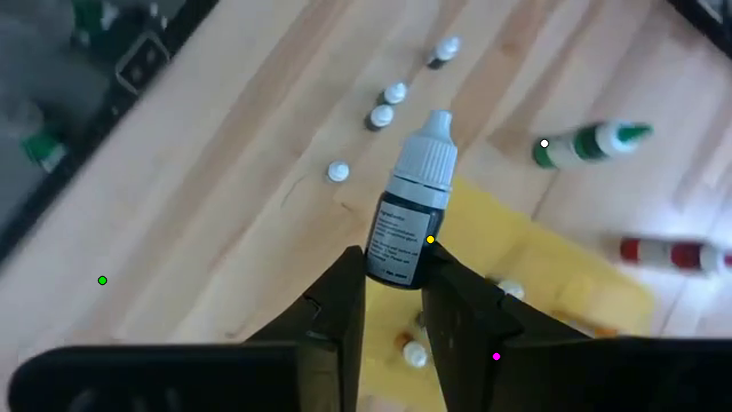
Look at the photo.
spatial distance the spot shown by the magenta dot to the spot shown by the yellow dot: 1.6 inches
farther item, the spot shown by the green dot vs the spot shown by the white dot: the spot shown by the white dot
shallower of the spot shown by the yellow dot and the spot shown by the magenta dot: the spot shown by the magenta dot
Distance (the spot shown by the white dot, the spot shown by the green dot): 17.0 inches
